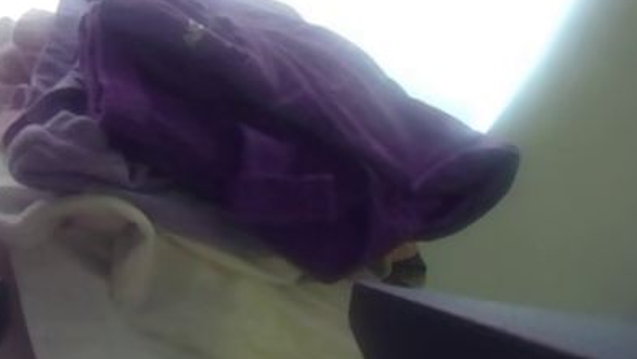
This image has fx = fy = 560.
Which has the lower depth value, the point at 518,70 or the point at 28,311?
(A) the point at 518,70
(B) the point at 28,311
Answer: B
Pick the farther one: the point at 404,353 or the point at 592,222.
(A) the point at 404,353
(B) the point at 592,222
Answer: B
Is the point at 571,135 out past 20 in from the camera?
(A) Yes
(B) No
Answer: A
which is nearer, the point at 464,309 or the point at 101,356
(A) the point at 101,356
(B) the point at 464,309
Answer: B
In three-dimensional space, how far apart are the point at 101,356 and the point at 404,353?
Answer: 7 in
